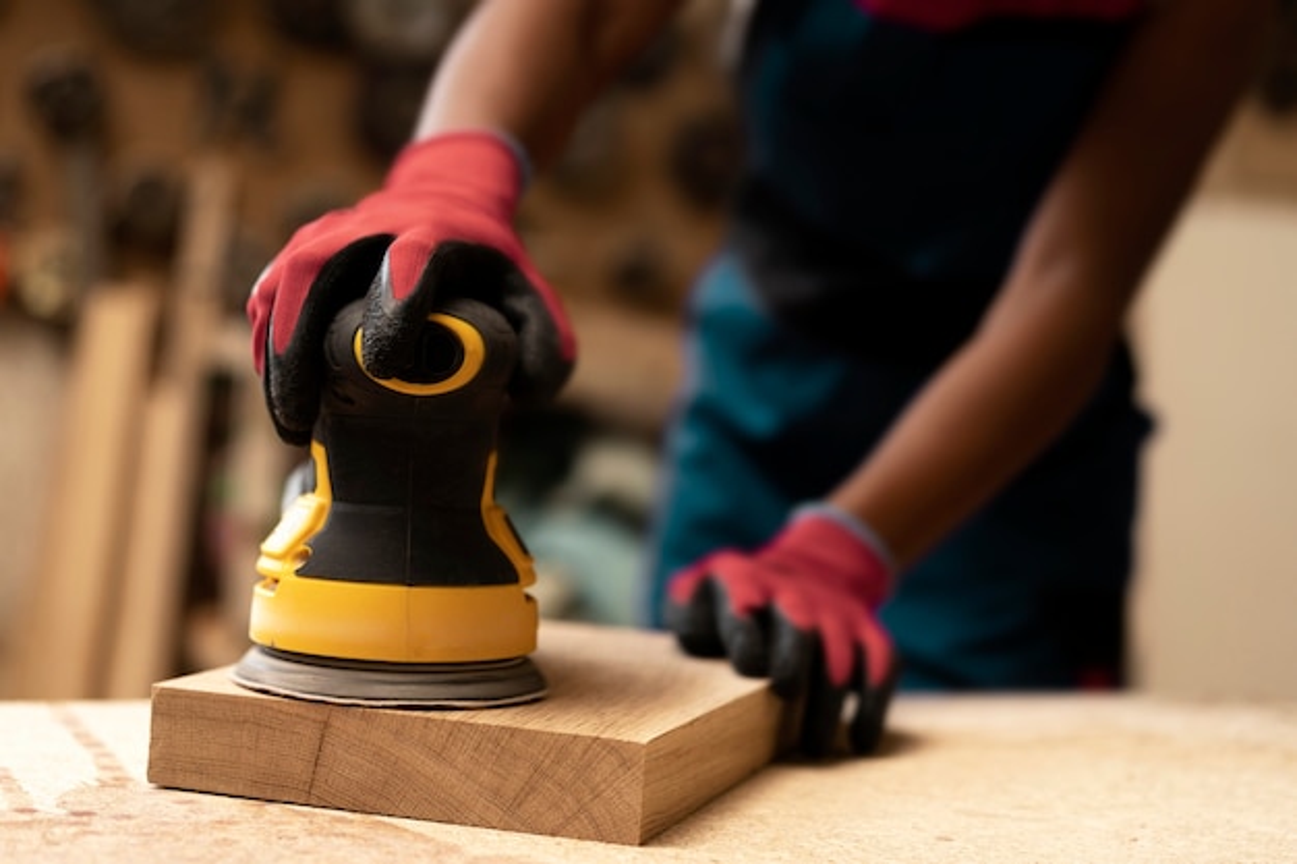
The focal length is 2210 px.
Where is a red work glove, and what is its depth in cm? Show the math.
Position in the image: (409, 276)
Edges: (255, 351), (512, 226)
Size in pixels = sqrt((512 - 255)^2 + (351 - 226)^2) = 286 px
Actual size: about 11.5 cm
Depth = focal length * actual size / size in pixels = 2210 * 11.5 / 286 = 88.9 cm
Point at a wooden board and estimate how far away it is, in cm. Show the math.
Position in the image: (492, 759)
Edges: (150, 753), (777, 734)
Size in pixels = sqrt((777 - 150)^2 + (753 - 734)^2) = 627 px
Actual size: about 24.1 cm
Depth = focal length * actual size / size in pixels = 2210 * 24.1 / 627 = 84.9 cm
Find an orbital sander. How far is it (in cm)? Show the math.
Position in the image: (402, 535)
Edges: (373, 701), (440, 307)
Size in pixels = sqrt((440 - 373)^2 + (701 - 307)^2) = 400 px
Actual size: about 15.8 cm
Depth = focal length * actual size / size in pixels = 2210 * 15.8 / 400 = 87.3 cm
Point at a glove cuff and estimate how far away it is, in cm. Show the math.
Position in the image: (467, 166)
Edges: (392, 162), (529, 173)
Size in pixels = sqrt((529 - 392)^2 + (173 - 162)^2) = 137 px
Actual size: about 6.5 cm
Depth = focal length * actual size / size in pixels = 2210 * 6.5 / 137 = 104.9 cm
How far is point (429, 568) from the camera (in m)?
0.873
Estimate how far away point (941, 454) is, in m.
1.169
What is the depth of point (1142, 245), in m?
1.245
